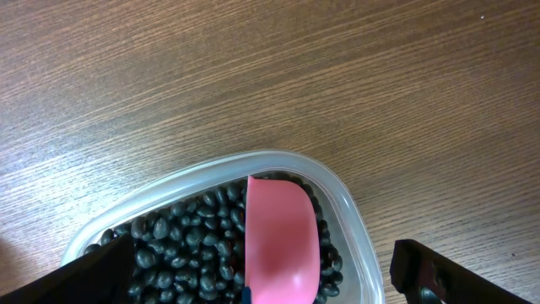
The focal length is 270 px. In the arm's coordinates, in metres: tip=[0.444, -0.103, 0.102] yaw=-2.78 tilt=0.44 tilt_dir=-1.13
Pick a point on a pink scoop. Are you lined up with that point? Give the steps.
Pink scoop: pixel (282, 236)
Going straight down, the gripper lands at: (270, 224)
Error right in the image ~ 0.006 m
Error up in the image ~ -0.006 m
Image right, in the arm's axes = (cos(yaw), sin(yaw)) = (cos(-2.78), sin(-2.78)) = (-0.935, -0.354)
Image up, in the arm's axes = (-sin(yaw), cos(yaw)) = (0.354, -0.935)
Move = error right * image right + error up * image up = 0.006 * (-0.935, -0.354) + (-0.006) * (0.354, -0.935) = (-0.008, 0.003) m
Goal = tip + move = (0.444, -0.103) + (-0.008, 0.003) = (0.436, -0.100) m
Distance to move = sqrt((-0.008)**2 + 0.003**2) = 0.009 m
Lined up (within 0.02 m)? 0.009 < 0.02, so yes
